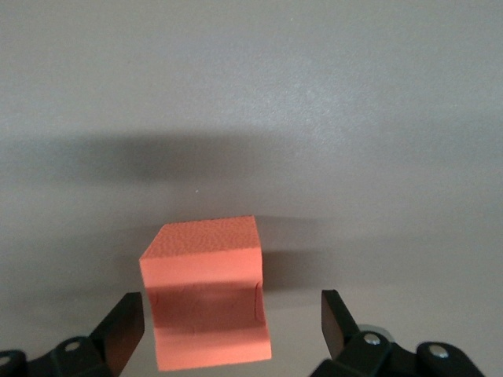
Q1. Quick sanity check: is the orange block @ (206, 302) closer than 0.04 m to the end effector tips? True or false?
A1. True.

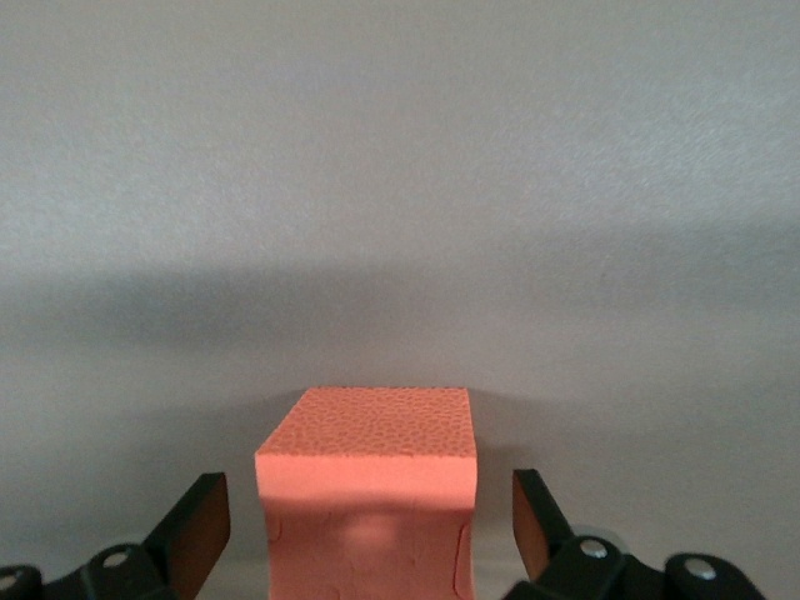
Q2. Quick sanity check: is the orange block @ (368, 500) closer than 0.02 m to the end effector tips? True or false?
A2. False.

